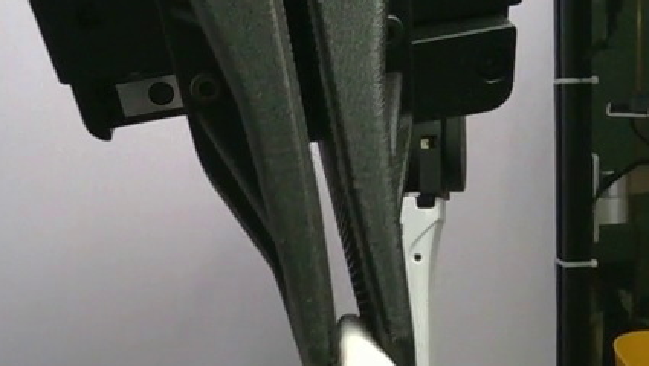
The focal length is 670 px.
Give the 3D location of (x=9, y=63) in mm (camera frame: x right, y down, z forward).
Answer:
(-357, -136, 740)

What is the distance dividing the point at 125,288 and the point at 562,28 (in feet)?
1.883

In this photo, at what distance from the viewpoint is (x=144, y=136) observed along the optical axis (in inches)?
29.80

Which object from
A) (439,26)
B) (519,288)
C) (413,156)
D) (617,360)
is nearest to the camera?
(439,26)

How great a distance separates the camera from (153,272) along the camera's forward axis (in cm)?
77.1

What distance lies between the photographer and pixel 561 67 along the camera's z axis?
762 mm

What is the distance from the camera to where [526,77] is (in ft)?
2.538

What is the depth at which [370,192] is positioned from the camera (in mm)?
94

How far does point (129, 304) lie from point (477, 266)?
416mm

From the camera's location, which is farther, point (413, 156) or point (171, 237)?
point (171, 237)

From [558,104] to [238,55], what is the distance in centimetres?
73.3

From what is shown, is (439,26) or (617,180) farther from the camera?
(617,180)

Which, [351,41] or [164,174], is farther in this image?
[164,174]

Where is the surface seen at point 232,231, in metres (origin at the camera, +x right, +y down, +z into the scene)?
(-0.108, 0.057, 0.772)

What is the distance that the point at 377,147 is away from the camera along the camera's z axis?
9.5 centimetres

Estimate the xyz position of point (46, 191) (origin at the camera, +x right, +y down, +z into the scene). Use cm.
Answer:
(-32.4, 1.0, 75.5)

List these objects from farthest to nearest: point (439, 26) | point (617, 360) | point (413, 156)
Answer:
point (617, 360) → point (413, 156) → point (439, 26)

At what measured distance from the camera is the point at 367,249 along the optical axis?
95 millimetres

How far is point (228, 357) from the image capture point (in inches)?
30.84

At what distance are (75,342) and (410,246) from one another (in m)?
0.495

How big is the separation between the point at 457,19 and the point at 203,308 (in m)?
0.680

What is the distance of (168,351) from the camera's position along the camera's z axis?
0.778 meters
